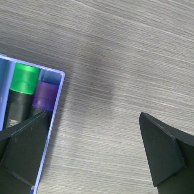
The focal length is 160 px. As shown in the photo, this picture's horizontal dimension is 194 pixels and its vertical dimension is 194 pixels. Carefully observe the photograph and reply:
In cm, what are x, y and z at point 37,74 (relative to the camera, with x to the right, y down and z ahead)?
(-6.6, -2.5, 17.6)

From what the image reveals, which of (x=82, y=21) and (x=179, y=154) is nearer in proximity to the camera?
(x=179, y=154)

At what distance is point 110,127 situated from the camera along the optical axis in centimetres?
22.4

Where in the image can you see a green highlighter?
(23, 81)

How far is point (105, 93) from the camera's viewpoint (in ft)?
0.707

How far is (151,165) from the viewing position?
0.117 metres

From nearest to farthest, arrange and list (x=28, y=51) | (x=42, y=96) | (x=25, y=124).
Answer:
(x=25, y=124) → (x=42, y=96) → (x=28, y=51)

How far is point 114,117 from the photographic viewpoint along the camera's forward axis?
0.222 m

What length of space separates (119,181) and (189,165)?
196 mm

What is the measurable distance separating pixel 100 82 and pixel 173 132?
132 millimetres

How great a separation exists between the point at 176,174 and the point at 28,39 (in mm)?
203

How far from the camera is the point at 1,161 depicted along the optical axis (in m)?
0.075

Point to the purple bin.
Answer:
(61, 87)

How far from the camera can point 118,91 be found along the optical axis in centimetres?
21.7

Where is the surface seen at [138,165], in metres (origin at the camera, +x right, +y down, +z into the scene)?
(0.063, 0.104, 0.238)

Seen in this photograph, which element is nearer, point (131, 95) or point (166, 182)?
point (166, 182)

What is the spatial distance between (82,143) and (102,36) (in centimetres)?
14.7

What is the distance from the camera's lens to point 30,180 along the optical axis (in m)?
0.106

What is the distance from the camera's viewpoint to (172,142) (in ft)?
0.281

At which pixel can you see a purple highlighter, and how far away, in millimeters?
[46, 95], 174 millimeters
